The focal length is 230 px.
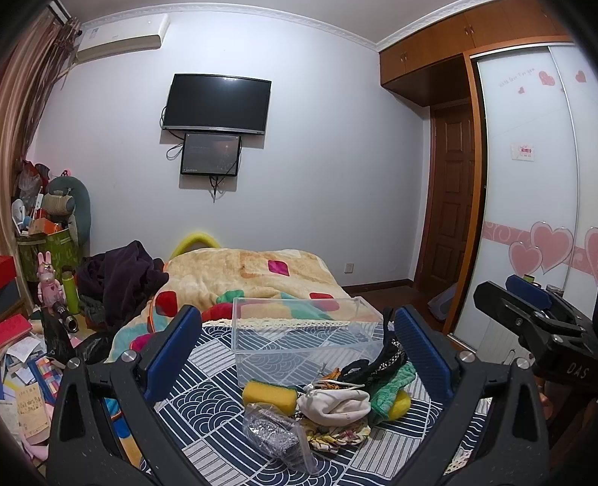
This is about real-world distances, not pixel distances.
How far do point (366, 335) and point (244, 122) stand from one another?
150.6 cm

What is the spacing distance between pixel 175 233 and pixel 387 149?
6.366ft

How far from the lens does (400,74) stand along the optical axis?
4.915 ft

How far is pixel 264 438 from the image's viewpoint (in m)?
0.169

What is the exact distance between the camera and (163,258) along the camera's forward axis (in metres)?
1.474

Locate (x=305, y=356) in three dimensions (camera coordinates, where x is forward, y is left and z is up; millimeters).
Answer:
(278, -8, -148)

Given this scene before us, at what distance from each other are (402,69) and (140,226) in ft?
8.118

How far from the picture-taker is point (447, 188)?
1.878m

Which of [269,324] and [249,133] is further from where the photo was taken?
[249,133]

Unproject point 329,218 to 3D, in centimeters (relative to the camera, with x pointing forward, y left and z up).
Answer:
(188.5, -25.2, 20.4)

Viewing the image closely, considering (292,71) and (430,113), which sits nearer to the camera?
(292,71)

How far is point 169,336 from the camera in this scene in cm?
7.8

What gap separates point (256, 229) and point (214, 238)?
318mm

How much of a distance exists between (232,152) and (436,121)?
6.802 ft

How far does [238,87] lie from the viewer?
1328 millimetres

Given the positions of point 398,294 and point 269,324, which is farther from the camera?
point 398,294

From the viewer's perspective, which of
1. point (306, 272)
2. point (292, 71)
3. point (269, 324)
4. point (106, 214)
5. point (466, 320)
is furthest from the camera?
point (292, 71)

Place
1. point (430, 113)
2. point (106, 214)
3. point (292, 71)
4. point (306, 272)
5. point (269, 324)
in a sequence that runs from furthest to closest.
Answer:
1. point (430, 113)
2. point (292, 71)
3. point (106, 214)
4. point (306, 272)
5. point (269, 324)

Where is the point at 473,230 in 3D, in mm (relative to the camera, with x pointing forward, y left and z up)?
(1093, -1035, 72)

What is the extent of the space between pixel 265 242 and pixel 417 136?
1.900m

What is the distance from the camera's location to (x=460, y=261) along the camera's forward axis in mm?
1739

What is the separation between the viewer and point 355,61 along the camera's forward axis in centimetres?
162.9

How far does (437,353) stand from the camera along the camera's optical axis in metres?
0.070
